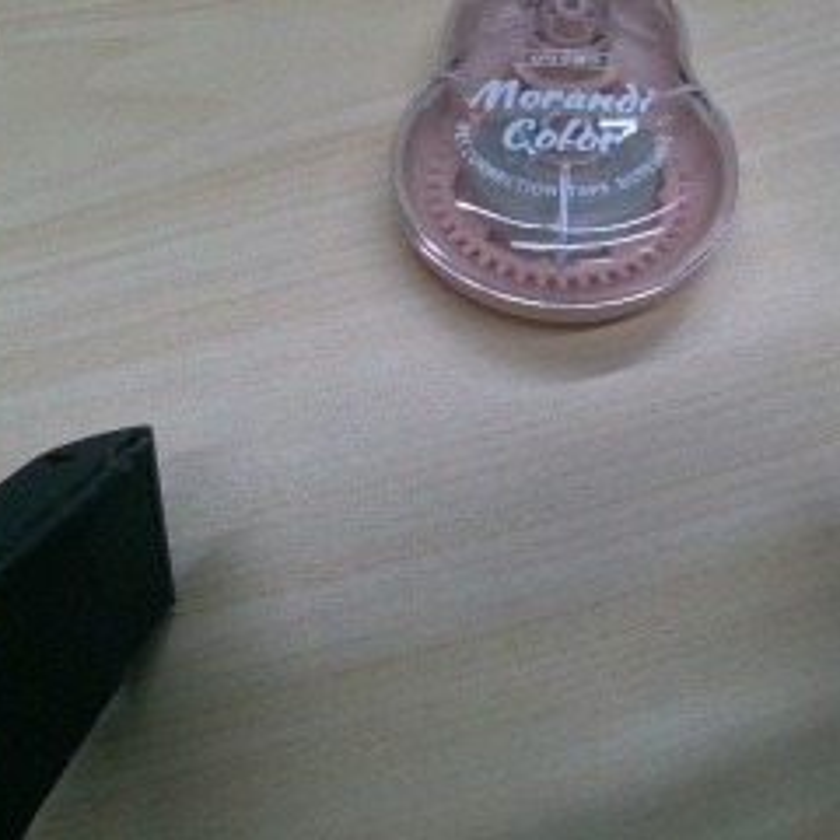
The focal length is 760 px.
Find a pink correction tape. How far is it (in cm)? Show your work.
Location: (565, 166)
Edges: (397, 161), (736, 161)
Size in the image = 736 - 397 = 339 px
Actual size: about 5.2 cm
Depth = focal length * actual size / size in the image = 760 * 5.2 / 339 = 11.7 cm
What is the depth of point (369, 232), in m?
0.123
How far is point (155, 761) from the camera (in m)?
0.089
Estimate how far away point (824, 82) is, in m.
0.138
